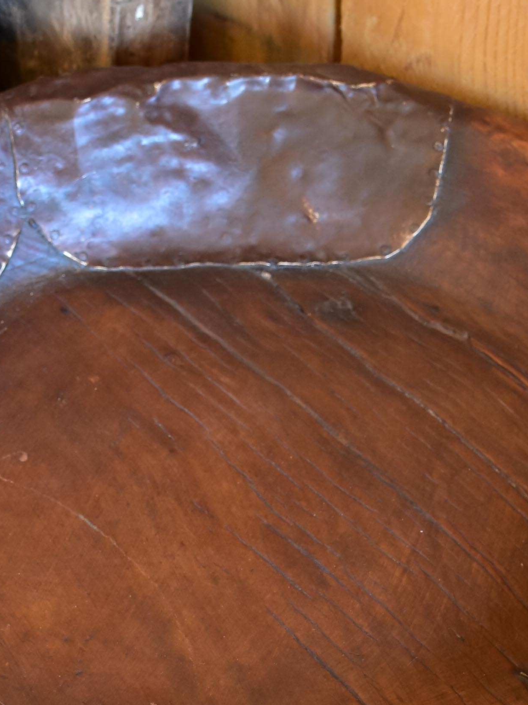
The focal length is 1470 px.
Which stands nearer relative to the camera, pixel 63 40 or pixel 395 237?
pixel 395 237

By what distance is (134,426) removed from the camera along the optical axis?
2.70 feet

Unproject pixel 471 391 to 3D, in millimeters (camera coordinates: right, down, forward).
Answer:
(118, 22, 837)

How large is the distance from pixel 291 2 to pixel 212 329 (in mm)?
332

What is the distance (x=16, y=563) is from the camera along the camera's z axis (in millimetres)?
730

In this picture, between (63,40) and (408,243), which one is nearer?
(408,243)

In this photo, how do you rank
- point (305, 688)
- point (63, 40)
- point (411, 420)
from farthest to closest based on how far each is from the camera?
point (63, 40), point (411, 420), point (305, 688)

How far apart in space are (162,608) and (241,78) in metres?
0.39

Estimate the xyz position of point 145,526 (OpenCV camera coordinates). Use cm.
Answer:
(-6, 9, 76)

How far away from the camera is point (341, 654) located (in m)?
0.68

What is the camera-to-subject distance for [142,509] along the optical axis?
0.77 metres

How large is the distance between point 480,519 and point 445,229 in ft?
0.76

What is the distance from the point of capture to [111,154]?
3.11 ft

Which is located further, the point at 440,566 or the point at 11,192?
the point at 11,192

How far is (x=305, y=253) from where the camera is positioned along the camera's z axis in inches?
37.2

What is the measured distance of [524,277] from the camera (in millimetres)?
891

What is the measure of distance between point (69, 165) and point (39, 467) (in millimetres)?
234

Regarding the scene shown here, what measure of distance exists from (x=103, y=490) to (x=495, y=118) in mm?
351

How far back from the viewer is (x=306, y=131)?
948mm

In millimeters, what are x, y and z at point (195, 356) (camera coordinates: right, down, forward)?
(-40, 3, 875)

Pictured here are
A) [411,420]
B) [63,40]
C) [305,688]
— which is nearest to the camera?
[305,688]

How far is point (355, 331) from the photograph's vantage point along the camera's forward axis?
2.91 feet

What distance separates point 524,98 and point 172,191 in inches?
9.5
